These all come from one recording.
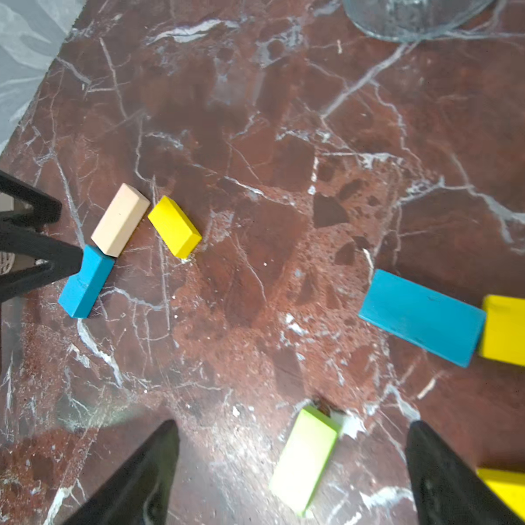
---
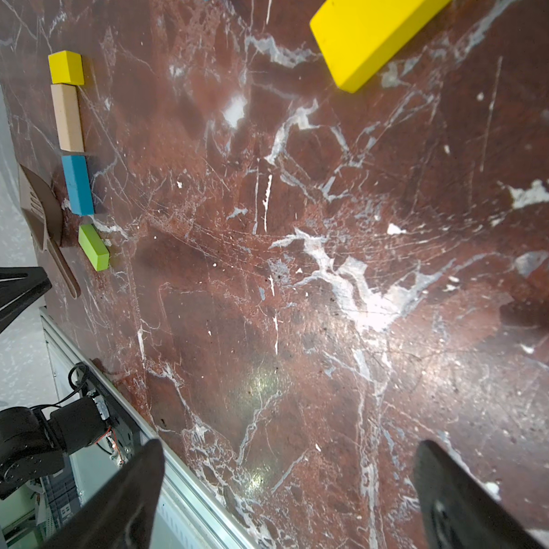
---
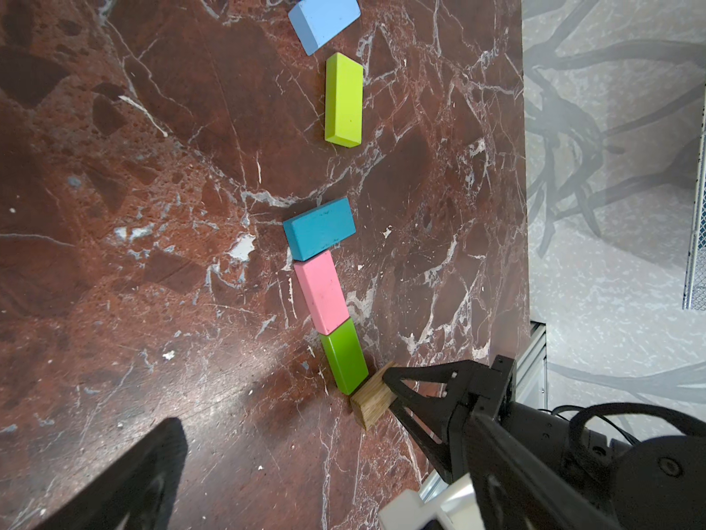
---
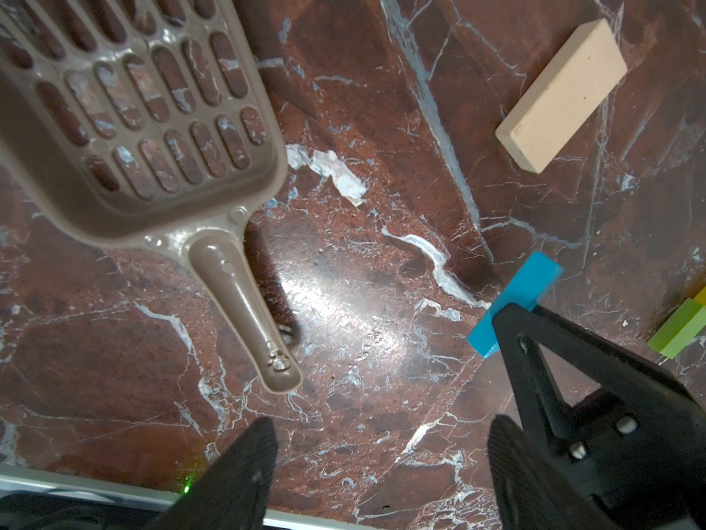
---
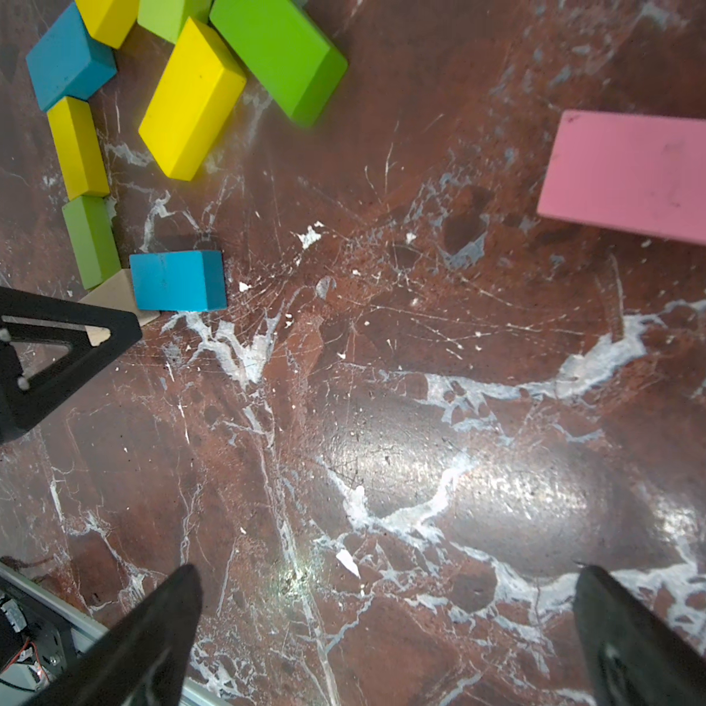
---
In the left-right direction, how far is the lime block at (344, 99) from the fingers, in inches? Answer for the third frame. right: 0.6 inches
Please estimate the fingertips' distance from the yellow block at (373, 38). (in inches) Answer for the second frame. about 5.5 inches
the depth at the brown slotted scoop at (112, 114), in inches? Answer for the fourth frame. about 4.5 inches
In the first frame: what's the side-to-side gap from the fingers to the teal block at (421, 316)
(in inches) right: 2.8 inches
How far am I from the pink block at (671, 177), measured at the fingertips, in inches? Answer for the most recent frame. about 5.1 inches
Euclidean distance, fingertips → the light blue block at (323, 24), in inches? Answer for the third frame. about 10.0 inches
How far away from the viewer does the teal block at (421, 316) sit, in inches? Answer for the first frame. about 6.4 inches
